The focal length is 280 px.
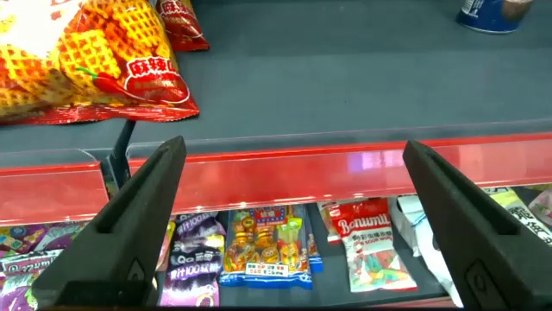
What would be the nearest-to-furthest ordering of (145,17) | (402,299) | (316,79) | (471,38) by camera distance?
(145,17)
(316,79)
(471,38)
(402,299)

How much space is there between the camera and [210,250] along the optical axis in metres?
0.530

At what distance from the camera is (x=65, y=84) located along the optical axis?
0.595 ft

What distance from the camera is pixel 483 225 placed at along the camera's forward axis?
7.9cm

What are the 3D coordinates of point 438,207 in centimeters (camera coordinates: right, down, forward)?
(5.8, 1.7, 9.9)

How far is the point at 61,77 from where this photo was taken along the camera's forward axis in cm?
17.6

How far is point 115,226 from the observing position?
0.263 ft

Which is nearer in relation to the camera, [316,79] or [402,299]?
[316,79]

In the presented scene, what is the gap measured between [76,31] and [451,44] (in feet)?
1.107

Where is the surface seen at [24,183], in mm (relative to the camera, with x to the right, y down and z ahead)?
(-158, 16, 179)

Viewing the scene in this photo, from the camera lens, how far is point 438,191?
0.326ft

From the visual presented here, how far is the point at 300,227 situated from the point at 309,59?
35.4 cm

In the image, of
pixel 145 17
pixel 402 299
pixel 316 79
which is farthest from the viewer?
pixel 402 299

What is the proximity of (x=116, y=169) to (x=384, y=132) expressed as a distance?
0.181m

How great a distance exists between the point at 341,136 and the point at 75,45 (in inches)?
6.89

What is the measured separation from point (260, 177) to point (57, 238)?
567 mm

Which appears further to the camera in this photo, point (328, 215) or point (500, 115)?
point (328, 215)

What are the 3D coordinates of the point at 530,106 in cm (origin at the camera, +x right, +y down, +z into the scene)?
(19.6, -4.0, 21.8)

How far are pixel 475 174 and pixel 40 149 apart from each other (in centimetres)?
29.5

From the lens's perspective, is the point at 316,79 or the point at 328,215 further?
the point at 328,215

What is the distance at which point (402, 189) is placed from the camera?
198 millimetres

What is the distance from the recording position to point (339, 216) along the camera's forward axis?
56.3 cm

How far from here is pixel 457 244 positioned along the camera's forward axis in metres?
0.088
